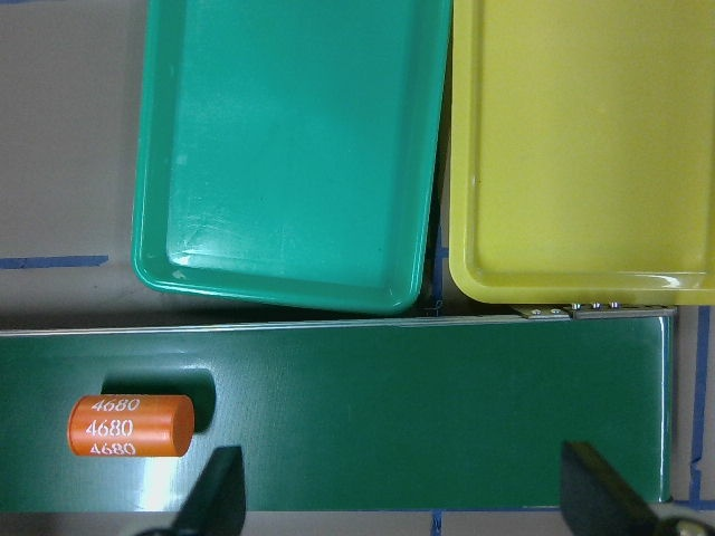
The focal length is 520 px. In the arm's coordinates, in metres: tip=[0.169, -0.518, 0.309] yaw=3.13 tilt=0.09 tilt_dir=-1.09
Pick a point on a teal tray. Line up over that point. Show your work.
Teal tray: at (292, 112)
Where the gripper would land: (390, 333)
Offset right in the image ≈ -0.083 m
Offset up in the image ≈ 0.188 m
Image right, in the arm's axes = (cos(yaw), sin(yaw)) = (cos(3.13), sin(3.13)) = (-1.000, 0.012)
Image up, in the arm's axes = (-sin(yaw), cos(yaw)) = (-0.012, -1.000)
Move = offset right × image right + offset up × image up = -0.083 × (-1.000, 0.012) + 0.188 × (-0.012, -1.000) = (0.081, -0.189) m
Goal = tip + move = (0.169, -0.518) + (0.081, -0.189) = (0.250, -0.707) m
Length of the move = √(0.081² + (-0.189)²) = 0.206 m
Lined up to begin with (within 0.02 m)? 0.206 ≥ 0.02, so no
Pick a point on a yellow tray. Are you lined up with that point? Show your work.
Yellow tray: at (582, 194)
Where the gripper would land: (390, 333)
Offset right in the image ≈ 0.170 m
Offset up in the image ≈ 0.110 m
Image right, in the arm's axes = (cos(yaw), sin(yaw)) = (cos(3.13), sin(3.13)) = (-1.000, 0.012)
Image up, in the arm's axes = (-sin(yaw), cos(yaw)) = (-0.012, -1.000)
Move = offset right × image right + offset up × image up = 0.170 × (-1.000, 0.012) + 0.110 × (-0.012, -1.000) = (-0.171, -0.108) m
Goal = tip + move = (0.169, -0.518) + (-0.171, -0.108) = (-0.002, -0.626) m
Length of the move = √((-0.171)² + (-0.108)²) = 0.202 m
Lined up (within 0.02 m)? 0.202 ≥ 0.02, so no
